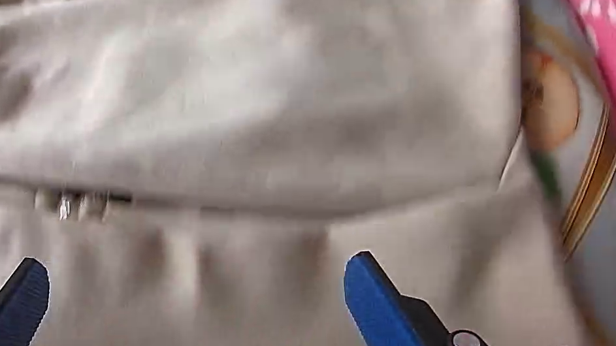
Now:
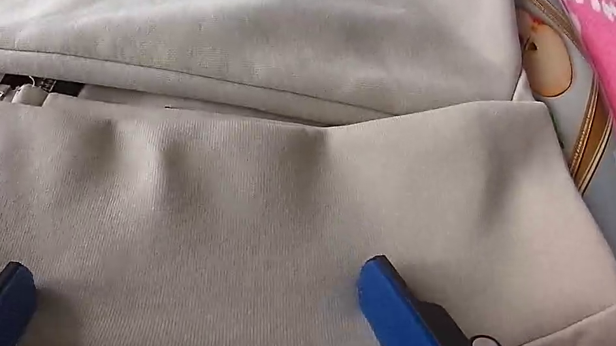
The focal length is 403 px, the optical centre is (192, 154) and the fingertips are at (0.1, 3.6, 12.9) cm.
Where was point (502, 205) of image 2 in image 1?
[482, 284]
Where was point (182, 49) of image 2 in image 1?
[208, 167]
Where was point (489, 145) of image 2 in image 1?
[469, 233]
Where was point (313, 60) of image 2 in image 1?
[317, 165]
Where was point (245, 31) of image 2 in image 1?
[258, 143]
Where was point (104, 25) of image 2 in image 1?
[144, 145]
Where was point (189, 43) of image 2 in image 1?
[214, 161]
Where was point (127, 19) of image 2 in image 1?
[163, 137]
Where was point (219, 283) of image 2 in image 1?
out of view
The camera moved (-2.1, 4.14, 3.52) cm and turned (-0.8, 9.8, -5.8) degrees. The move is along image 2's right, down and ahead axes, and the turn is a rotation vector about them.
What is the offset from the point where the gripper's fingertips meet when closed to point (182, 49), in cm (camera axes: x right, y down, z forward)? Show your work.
In image 1: (208, 167)
Lens distortion: small
Corrected for the turn = (208, 167) rotated by (0.8, -9.8, 5.8) degrees = (138, 159)
Parallax in y = 159 - 49 = 110 px
Pixels from centre = 159 - 154 = 5 px
Depth = (focal length * move down - pixels from centre * move ahead) / parallax = (403 * 4.14 - 5 * 3.52) / 110 = (1668.42 - 17.6) / 110 = 1650.82 / 110 = 15.0 cm
Right of the camera = (x - centre x) * depth / focal length = (182 - 192) * 15.0 / 403 = -0.4 cm
Down from the camera = (y - centre y) * depth / focal length = (49 - 154) * 15.0 / 403 = -3.9 cm
From the fingertips = (right, down, depth) - fingertips = (-0.4, -3.9, 15.0) - (0.1, 3.6, 12.9) = (-0.5, -7.5, 2.1) cm
Between the fingers? no
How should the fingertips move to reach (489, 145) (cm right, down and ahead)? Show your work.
In image 1: (469, 233)
Lens distortion: too large to triangulate
Depth: about 11.0 cm
Right of the camera: about 10.1 cm
Down from the camera: about -0.3 cm
From the fingertips = (right, down, depth) - fingertips = (10.1, -0.3, 11.0) - (0.1, 3.6, 12.9) = (10.0, -3.9, -1.9) cm
Between the fingers? no
